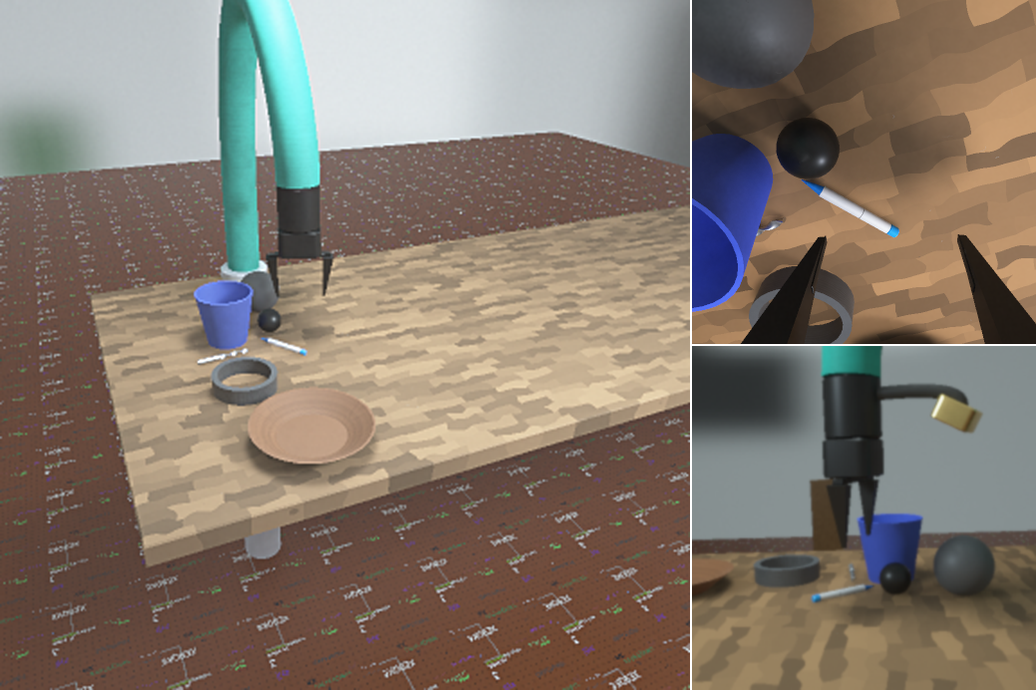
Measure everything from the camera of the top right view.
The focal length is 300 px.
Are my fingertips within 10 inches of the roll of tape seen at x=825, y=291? yes
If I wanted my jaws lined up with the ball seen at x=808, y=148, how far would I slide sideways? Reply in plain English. For the ball seen at x=808, y=148: 1.9 inches to the left.
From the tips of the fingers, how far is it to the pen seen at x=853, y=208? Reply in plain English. The fingertips are 3.1 inches from the pen seen at x=853, y=208.
